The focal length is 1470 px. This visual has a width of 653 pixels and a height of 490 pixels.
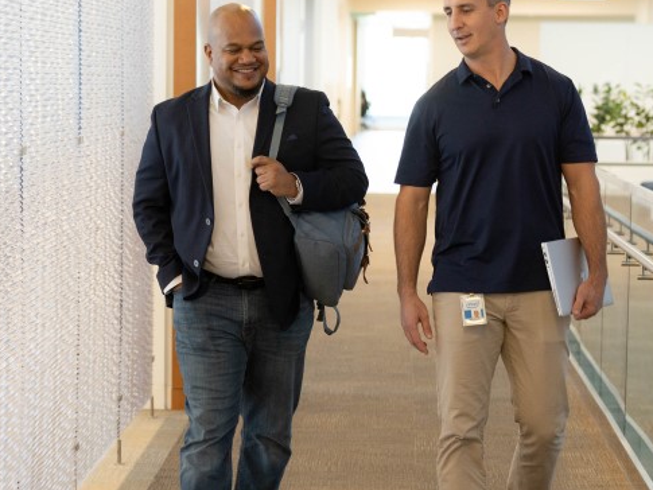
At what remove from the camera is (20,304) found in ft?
13.0

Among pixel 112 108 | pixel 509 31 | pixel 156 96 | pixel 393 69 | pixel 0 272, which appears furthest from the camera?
pixel 393 69

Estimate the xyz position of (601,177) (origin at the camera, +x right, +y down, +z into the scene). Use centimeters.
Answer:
(148, -37, 797)

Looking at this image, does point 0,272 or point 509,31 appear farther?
point 509,31

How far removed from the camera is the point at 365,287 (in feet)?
39.3

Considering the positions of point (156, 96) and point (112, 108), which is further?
point (156, 96)

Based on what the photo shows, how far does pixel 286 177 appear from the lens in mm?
3952

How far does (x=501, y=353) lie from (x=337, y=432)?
8.07 feet

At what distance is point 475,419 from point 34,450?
49.9 inches

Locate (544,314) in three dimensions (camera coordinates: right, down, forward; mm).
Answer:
(601, 191, 4073)

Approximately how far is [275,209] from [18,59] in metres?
0.80

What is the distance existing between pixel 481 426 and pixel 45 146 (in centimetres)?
149

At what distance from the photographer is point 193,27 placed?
21.9 feet

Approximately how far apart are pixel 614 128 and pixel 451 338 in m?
15.0

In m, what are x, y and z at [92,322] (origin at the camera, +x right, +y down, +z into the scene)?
(-0.81, 0.27, 5.10)

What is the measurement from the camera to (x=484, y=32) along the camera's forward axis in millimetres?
4044

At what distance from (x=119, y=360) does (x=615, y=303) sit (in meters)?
2.30

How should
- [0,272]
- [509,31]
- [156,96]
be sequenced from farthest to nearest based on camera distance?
[509,31] > [156,96] > [0,272]

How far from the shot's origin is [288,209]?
4016mm

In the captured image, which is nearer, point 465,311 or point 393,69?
point 465,311

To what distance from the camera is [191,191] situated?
4031 mm

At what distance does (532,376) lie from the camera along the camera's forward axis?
412 cm

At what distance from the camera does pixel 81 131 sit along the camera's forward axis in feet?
15.9
